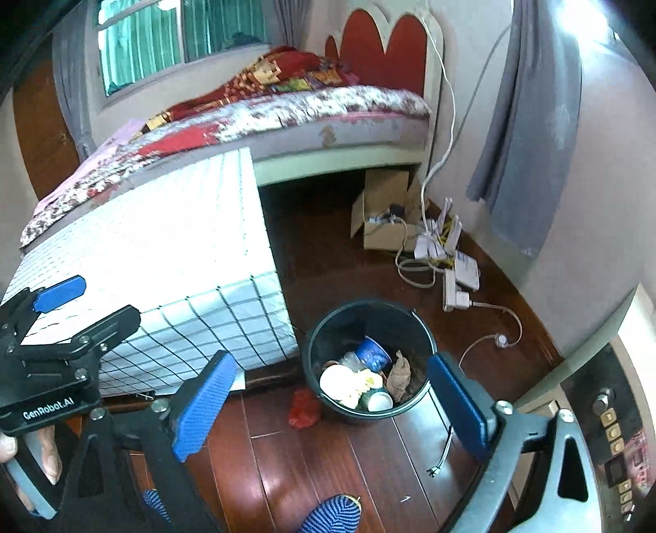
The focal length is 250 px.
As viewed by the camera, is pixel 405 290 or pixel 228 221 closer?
pixel 228 221

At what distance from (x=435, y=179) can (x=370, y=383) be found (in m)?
0.91

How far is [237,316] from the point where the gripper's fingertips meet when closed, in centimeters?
25.1

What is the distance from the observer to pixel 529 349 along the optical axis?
62.0 centimetres

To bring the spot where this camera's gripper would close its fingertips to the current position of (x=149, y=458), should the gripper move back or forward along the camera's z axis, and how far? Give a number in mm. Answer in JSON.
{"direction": "back", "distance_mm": 84}

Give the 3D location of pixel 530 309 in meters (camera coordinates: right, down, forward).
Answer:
(0.675, 0.094, 0.644)

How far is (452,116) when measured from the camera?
723 millimetres

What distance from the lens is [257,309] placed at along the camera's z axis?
34.4 centimetres

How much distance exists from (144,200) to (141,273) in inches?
13.00

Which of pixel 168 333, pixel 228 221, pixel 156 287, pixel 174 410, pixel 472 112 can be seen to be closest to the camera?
pixel 174 410

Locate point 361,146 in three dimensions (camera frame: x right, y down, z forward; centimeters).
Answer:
(11.6, -49.8, 82.5)

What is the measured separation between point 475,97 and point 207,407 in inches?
39.64

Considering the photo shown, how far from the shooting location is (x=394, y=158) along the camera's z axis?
2.974 feet

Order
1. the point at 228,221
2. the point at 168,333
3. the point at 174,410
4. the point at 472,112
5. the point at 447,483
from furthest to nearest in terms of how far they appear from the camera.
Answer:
the point at 472,112 → the point at 447,483 → the point at 228,221 → the point at 168,333 → the point at 174,410

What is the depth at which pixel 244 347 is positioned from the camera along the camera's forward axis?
0.41 metres

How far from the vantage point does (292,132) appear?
0.70 m

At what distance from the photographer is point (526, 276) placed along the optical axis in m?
0.65

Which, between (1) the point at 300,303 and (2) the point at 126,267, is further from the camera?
(1) the point at 300,303

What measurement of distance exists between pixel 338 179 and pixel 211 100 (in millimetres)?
1043

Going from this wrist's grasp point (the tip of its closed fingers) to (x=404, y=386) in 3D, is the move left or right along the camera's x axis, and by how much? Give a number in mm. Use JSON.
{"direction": "right", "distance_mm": 160}

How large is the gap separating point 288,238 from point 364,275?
0.36 m

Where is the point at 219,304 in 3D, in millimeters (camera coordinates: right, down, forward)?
(-145, 30, 311)

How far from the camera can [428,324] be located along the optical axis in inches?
28.57

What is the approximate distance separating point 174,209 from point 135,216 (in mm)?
137

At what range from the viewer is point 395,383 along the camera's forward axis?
0.50m

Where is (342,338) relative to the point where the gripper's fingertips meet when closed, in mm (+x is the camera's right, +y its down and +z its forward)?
(28, 91, 432)

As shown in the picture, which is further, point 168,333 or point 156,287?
point 168,333
